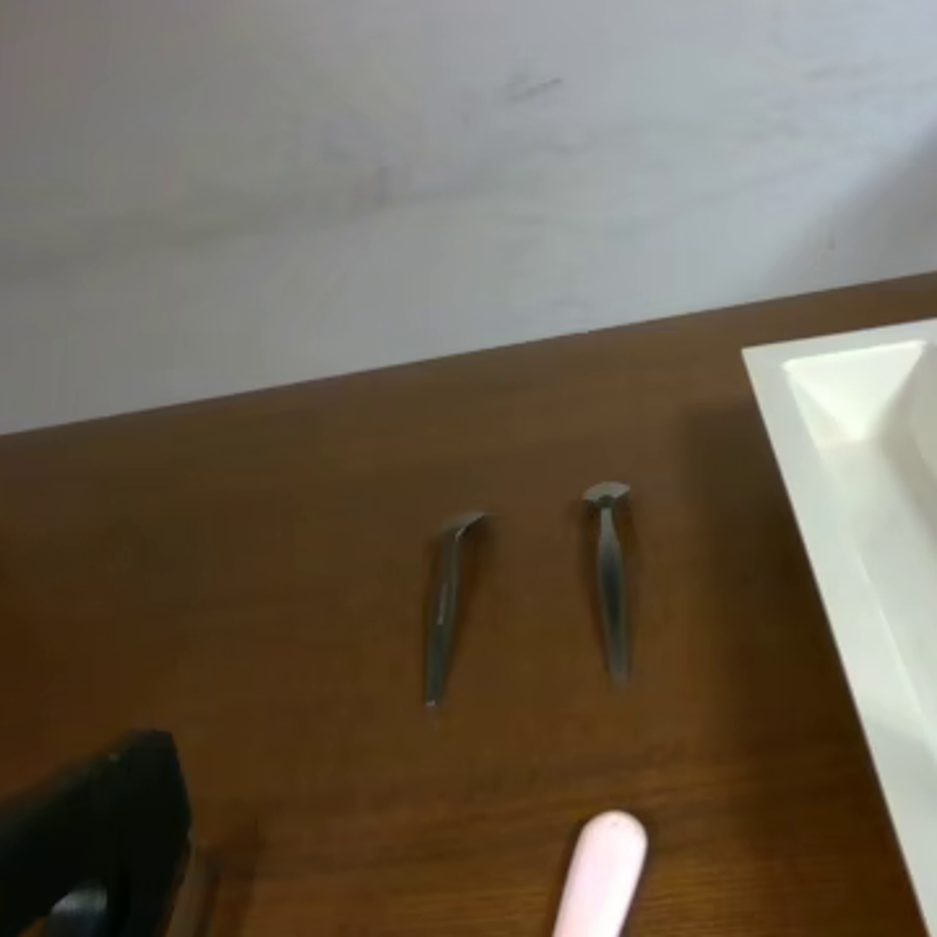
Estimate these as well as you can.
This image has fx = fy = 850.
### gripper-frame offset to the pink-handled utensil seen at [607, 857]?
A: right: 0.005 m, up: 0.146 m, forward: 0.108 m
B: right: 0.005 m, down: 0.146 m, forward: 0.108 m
B: right: 0.005 m, down: 0.146 m, forward: 0.108 m

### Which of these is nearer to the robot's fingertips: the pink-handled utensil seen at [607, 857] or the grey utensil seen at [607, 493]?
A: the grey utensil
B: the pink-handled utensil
B: the pink-handled utensil

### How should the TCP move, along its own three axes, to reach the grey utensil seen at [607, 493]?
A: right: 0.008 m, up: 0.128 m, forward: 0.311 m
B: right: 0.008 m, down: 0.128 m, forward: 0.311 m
B: right: 0.008 m, down: 0.128 m, forward: 0.311 m

